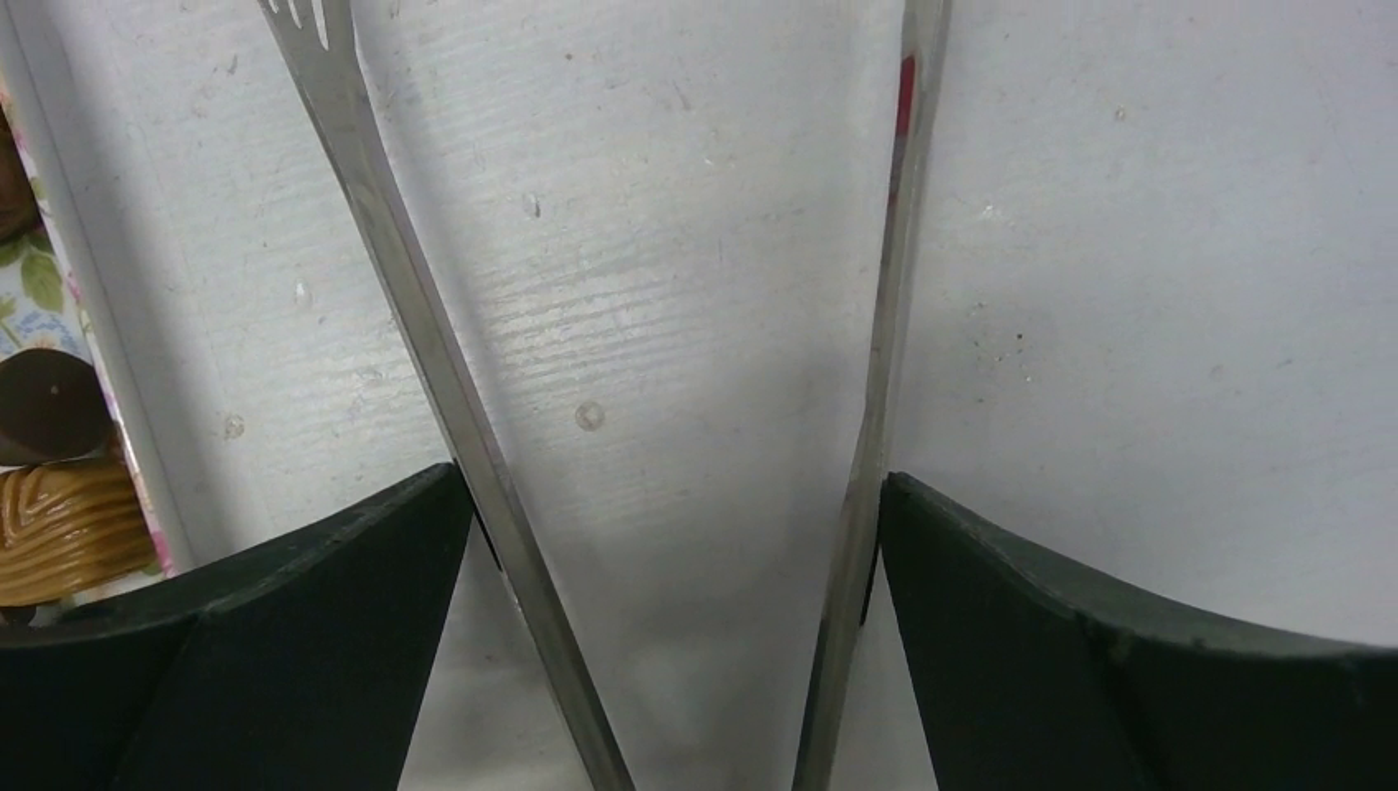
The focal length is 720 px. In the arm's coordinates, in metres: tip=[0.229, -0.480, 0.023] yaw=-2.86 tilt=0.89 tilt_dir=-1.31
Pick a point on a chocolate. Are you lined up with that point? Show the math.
Chocolate: at (75, 539)
Going straight down, the gripper lands at: (670, 483)
Gap right in the image ≈ -0.113 m
Gap up in the image ≈ -0.010 m
Image right, in the arm's axes = (cos(yaw), sin(yaw)) = (cos(-2.86), sin(-2.86)) = (-0.961, -0.278)
Image up, in the arm's axes = (-sin(yaw), cos(yaw)) = (0.278, -0.961)
Move = gap right * image right + gap up * image up = -0.113 * (-0.961, -0.278) + (-0.010) * (0.278, -0.961) = (0.106, 0.041) m
Target = tip + move = (0.229, -0.480) + (0.106, 0.041) = (0.335, -0.439) m
Distance to move = sqrt(0.106^2 + 0.041^2) = 0.114 m
Lined up (within 0.02 m)? 0.114 >= 0.02, so no
